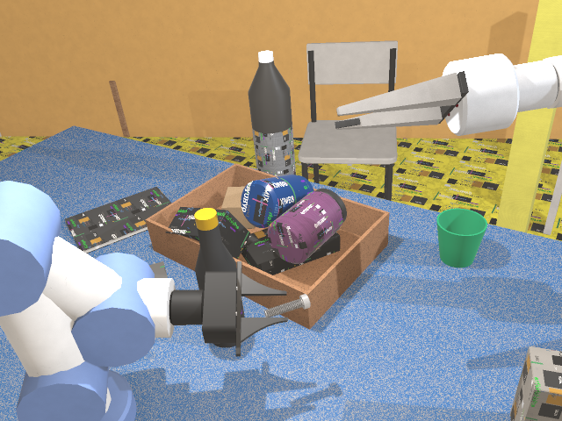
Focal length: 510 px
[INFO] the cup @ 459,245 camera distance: 86.0 cm
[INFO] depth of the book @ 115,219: 109.8 cm
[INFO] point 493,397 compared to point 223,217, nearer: Point 493,397
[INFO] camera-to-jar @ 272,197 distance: 88.5 cm
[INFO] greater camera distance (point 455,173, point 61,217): Point 455,173
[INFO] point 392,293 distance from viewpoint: 85.7 cm
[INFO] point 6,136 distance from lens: 392.4 cm
